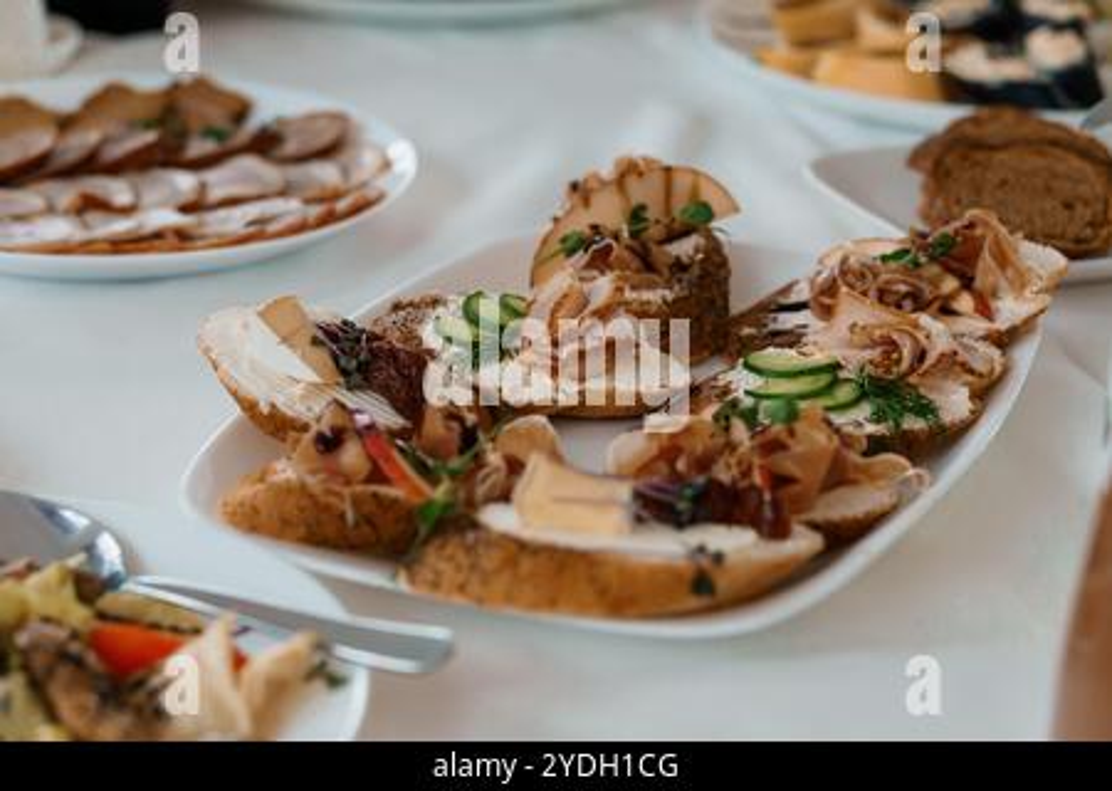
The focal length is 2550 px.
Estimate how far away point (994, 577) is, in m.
0.83
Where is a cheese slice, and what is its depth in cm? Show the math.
Pixel: (572, 500)
Opposite edges: (515, 488), (631, 512)
Apparent size = sqrt((631 - 515)^2 + (512 - 488)^2) = 118 px
Real size ≈ 3.6 cm
Depth = focal length * real size / apparent size = 2550 * 3.6 / 118 = 77.8 cm
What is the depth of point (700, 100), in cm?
131.1
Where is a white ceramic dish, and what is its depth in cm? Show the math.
Pixel: (591, 446)
Opposite edges: (206, 446), (977, 453)
Apparent size = sqrt((977 - 206)^2 + (453 - 446)^2) = 771 px
Real size ≈ 25.7 cm
Depth = focal length * real size / apparent size = 2550 * 25.7 / 771 = 85.0 cm
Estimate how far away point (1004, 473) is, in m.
0.90
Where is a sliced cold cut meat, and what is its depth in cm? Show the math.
Pixel: (243, 218)
Opposite edges: (189, 231), (302, 203)
Apparent size = sqrt((302 - 189)^2 + (231 - 203)^2) = 116 px
Real size ≈ 4.9 cm
Depth = focal length * real size / apparent size = 2550 * 4.9 / 116 = 107.7 cm
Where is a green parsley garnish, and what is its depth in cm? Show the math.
Pixel: (895, 401)
Opposite edges: (858, 384), (940, 421)
Apparent size = sqrt((940 - 858)^2 + (421 - 384)^2) = 90 px
Real size ≈ 3.1 cm
Depth = focal length * real size / apparent size = 2550 * 3.1 / 90 = 87.8 cm
